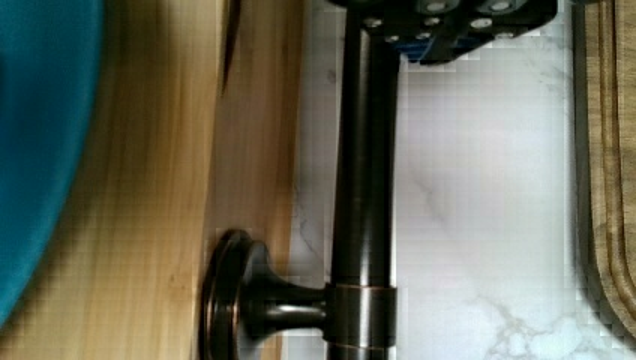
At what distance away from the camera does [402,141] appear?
257 mm

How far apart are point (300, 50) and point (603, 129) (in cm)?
16.3

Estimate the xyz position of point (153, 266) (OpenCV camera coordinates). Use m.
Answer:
(-0.048, 0.025, 0.129)

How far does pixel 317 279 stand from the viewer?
0.823ft

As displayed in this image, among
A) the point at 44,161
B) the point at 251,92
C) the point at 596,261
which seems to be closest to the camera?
the point at 44,161

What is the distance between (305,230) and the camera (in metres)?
0.256

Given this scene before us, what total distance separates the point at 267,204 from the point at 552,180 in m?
0.151

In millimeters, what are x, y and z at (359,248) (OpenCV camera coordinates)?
(11, 24, 149)

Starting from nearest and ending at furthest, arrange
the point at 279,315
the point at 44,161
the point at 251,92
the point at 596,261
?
1. the point at 44,161
2. the point at 279,315
3. the point at 251,92
4. the point at 596,261

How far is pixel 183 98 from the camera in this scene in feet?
0.440

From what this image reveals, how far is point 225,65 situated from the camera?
141 millimetres

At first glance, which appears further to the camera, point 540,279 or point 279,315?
point 540,279

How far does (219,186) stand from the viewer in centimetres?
14.0

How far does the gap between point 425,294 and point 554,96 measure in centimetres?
12.7

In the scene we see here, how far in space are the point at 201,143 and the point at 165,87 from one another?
0.066ft

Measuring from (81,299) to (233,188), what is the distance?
5.4 centimetres

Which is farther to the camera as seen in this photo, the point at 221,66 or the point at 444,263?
the point at 444,263

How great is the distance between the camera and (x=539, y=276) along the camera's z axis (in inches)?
9.37

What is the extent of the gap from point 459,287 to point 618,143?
10.6 cm

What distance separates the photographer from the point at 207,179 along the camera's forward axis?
13.0 centimetres

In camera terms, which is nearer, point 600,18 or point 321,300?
point 321,300

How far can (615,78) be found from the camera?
0.234m

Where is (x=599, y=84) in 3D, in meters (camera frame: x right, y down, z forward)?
(0.138, -0.045, 0.233)
